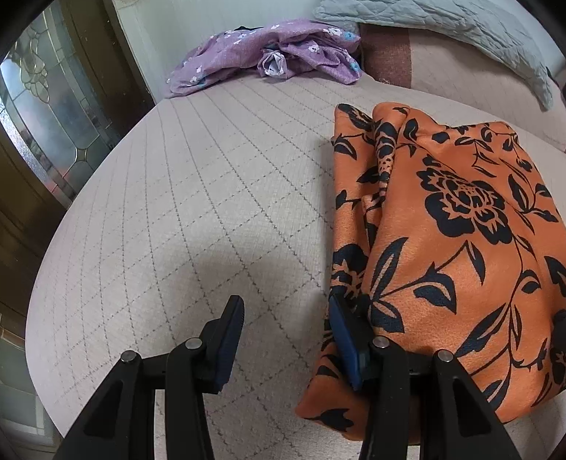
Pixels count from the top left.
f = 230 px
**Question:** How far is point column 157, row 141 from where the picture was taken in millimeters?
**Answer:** Roughly 312 mm.

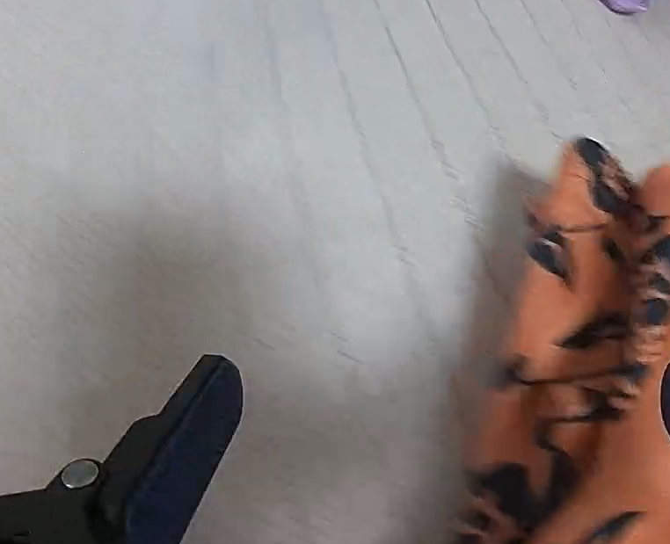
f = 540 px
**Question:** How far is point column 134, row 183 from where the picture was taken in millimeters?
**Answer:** Roughly 221 mm.

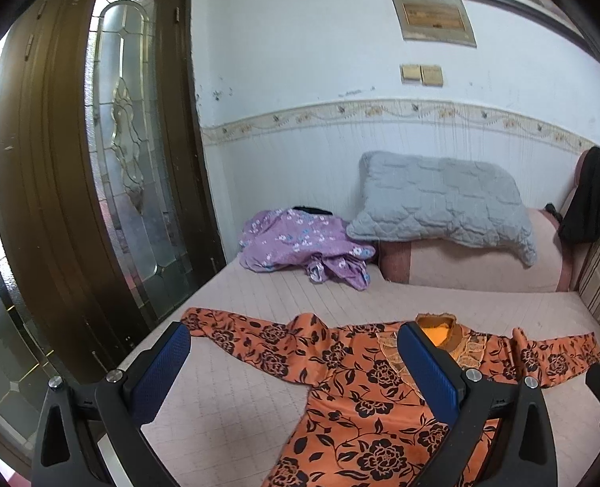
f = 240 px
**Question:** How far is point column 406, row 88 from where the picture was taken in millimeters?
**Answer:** Roughly 746 mm.

